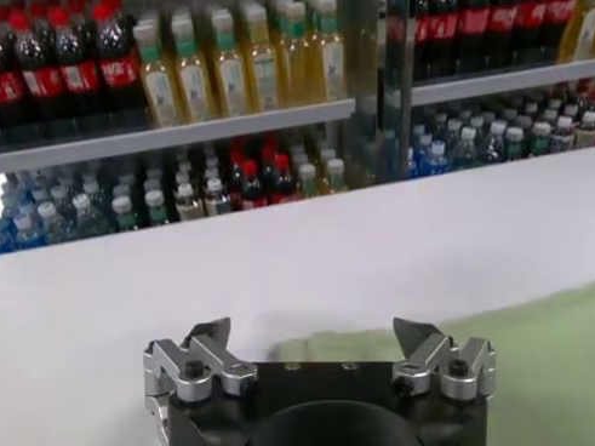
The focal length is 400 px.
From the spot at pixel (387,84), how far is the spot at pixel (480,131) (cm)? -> About 39.9 cm
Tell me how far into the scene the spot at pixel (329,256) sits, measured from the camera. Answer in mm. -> About 311 mm
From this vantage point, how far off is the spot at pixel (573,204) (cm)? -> About 34.5 cm
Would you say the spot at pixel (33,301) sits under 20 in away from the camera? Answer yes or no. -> Yes
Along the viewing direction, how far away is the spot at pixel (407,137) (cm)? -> About 84.0 cm
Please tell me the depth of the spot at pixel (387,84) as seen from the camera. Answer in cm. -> About 78.3 cm
